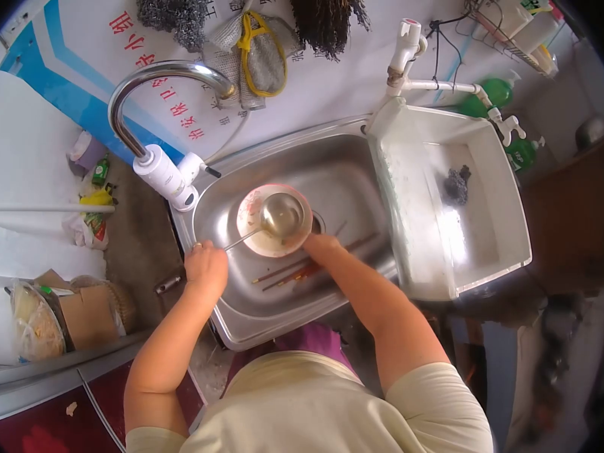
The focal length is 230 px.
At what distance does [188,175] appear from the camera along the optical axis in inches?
14.47

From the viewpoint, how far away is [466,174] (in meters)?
0.488

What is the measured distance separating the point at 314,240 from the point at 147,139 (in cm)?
39.9

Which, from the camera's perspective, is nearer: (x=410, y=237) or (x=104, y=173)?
(x=410, y=237)

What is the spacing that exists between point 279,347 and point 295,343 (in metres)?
0.040

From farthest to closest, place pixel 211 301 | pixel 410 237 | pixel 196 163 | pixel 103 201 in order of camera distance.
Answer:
pixel 103 201
pixel 410 237
pixel 196 163
pixel 211 301

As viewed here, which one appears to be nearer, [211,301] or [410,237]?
[211,301]

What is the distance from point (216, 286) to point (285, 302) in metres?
0.220

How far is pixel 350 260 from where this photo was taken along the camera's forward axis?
0.407 m

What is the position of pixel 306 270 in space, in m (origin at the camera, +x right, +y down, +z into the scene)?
(0.012, 0.114, 0.601)

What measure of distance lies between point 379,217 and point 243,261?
0.383m

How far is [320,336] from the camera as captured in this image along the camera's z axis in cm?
54.9

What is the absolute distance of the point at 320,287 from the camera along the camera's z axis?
573mm

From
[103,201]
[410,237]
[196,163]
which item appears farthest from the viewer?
[103,201]

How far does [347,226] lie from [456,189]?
0.316m

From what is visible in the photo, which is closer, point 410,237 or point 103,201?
point 410,237

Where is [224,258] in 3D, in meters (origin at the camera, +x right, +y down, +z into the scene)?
(-0.131, 0.052, 0.374)

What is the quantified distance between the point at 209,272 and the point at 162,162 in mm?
181

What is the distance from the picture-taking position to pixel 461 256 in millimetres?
467

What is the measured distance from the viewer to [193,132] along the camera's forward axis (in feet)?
1.246

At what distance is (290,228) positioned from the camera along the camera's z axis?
0.573 meters

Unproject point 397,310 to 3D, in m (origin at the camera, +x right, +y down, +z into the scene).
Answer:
(0.129, 0.110, 0.279)

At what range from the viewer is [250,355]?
50.5 cm
